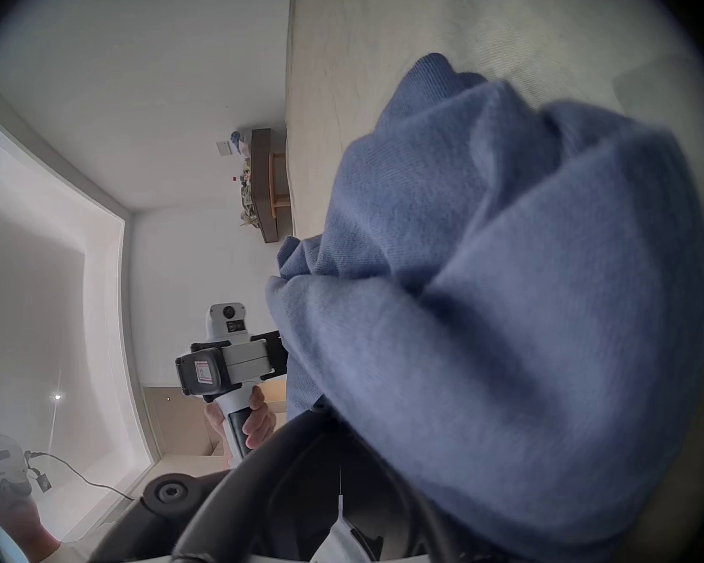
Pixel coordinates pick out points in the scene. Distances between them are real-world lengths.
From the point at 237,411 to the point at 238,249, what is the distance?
245.9 cm

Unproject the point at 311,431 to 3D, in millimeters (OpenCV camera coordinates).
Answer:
(-14, 53, 75)

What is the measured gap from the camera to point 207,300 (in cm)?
228.1

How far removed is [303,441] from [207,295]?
8.814 ft

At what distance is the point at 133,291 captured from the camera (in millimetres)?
2023

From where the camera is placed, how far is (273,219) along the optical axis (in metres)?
1.858

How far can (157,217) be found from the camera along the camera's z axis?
2169 mm

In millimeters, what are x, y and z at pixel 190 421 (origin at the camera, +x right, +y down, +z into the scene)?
(-2334, 2027, 2618)

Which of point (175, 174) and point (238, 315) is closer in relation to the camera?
point (238, 315)

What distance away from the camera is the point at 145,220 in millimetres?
2123

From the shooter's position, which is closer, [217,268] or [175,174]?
[175,174]

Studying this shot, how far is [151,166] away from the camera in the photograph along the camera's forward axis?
4.817ft

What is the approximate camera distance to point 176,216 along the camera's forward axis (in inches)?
88.35

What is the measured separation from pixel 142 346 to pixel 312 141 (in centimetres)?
301.0

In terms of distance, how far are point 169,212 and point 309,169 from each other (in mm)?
2786

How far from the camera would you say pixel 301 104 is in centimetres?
45.7

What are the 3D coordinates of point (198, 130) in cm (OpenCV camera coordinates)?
(-109.5, -112.3, 131.4)

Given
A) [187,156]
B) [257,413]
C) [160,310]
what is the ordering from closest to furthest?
1. [257,413]
2. [187,156]
3. [160,310]

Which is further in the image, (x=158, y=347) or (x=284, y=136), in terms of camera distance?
(x=158, y=347)

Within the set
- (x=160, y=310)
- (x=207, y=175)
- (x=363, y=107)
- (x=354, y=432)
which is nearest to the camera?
(x=354, y=432)

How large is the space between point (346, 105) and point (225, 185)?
8.224 ft

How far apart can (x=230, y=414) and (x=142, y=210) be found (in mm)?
3094

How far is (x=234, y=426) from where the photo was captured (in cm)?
23.3
